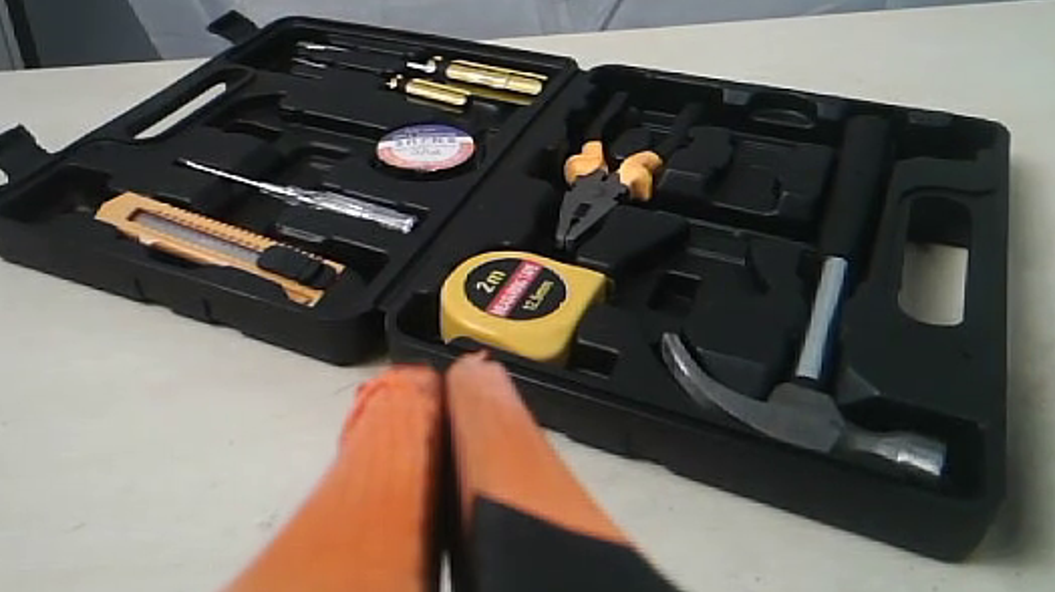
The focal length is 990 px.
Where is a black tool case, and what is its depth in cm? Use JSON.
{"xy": [713, 262], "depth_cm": 42.5}
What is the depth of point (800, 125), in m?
0.528
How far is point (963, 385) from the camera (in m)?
0.341
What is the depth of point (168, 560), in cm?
33.1
